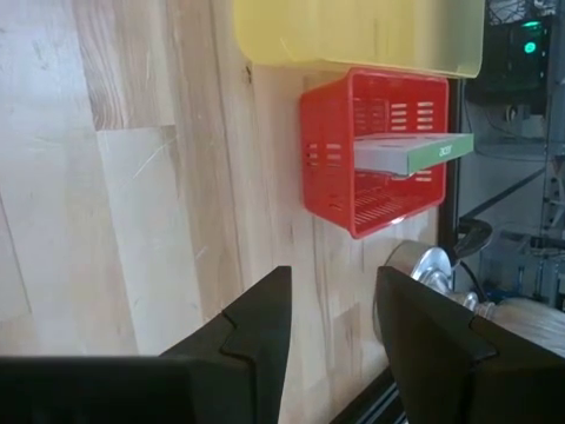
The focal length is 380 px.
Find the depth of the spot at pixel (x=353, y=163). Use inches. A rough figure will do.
10 inches.
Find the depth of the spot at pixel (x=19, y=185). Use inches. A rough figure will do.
7 inches.
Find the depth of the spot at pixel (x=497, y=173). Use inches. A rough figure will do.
125 inches.
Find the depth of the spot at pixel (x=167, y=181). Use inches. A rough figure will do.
9 inches.
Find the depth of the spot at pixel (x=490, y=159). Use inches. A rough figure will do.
120 inches.
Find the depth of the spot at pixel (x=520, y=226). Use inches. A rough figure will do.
131 inches.
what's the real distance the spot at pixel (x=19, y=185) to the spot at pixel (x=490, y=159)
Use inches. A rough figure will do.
135 inches.
